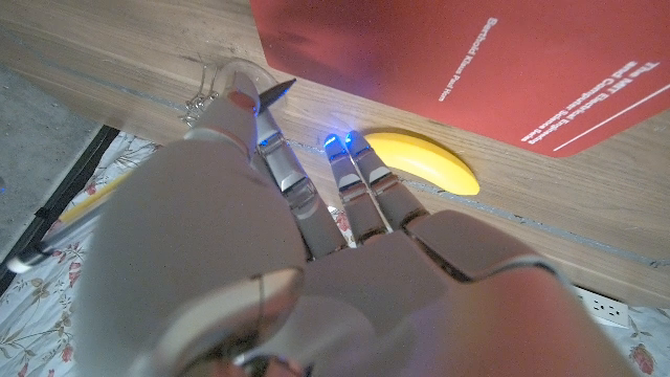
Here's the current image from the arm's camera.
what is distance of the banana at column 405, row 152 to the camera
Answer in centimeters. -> 25.3 cm
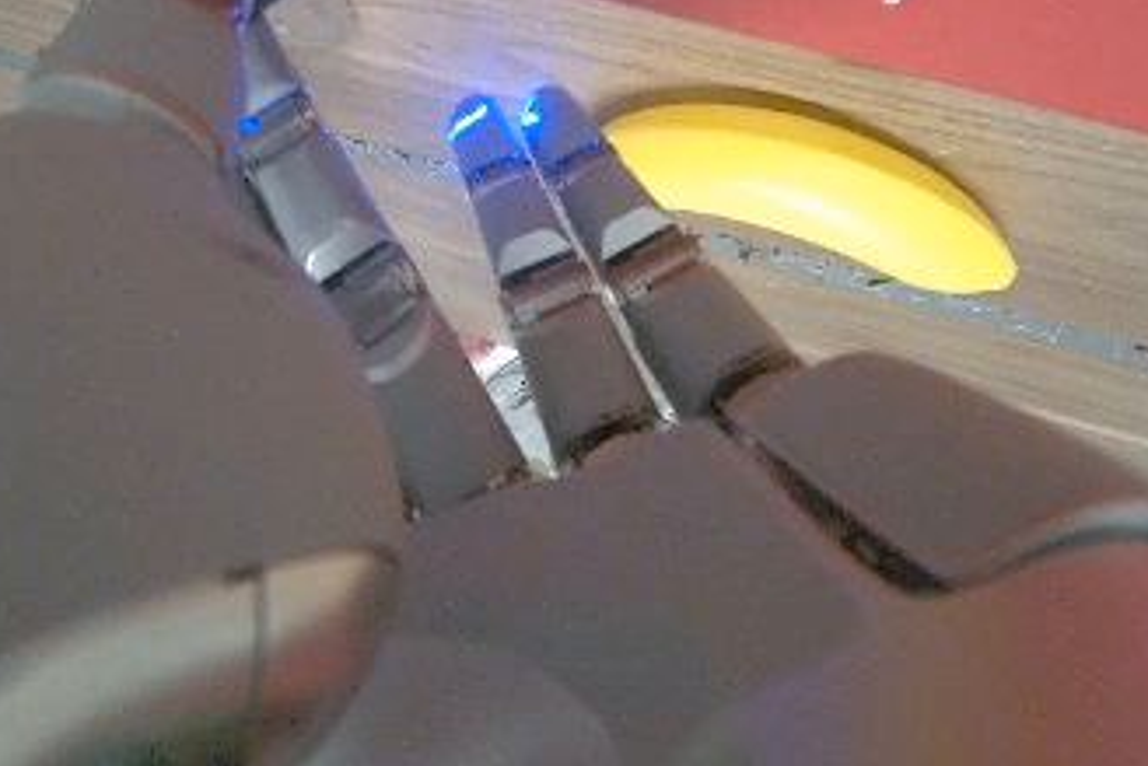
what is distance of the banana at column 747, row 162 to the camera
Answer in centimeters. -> 25.4 cm
